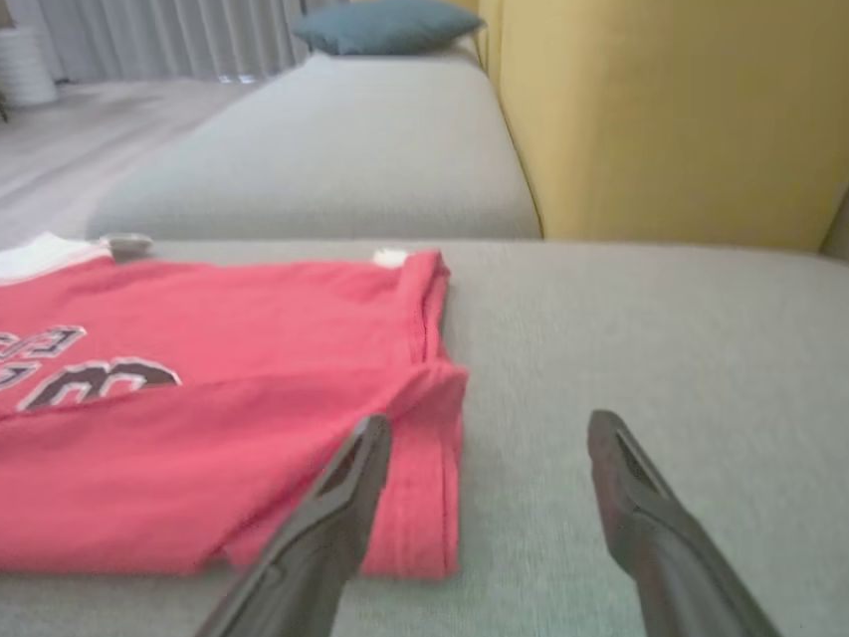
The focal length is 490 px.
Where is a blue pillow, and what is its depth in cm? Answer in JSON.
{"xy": [395, 24], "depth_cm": 139.7}
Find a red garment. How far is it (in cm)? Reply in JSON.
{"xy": [99, 477], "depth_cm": 18.6}
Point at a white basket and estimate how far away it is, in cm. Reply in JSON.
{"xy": [24, 77], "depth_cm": 243.7}
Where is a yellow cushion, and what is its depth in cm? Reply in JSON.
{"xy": [696, 99], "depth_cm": 44.4}
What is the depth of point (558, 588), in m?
0.18
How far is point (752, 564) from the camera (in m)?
0.18
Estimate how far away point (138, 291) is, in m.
0.31
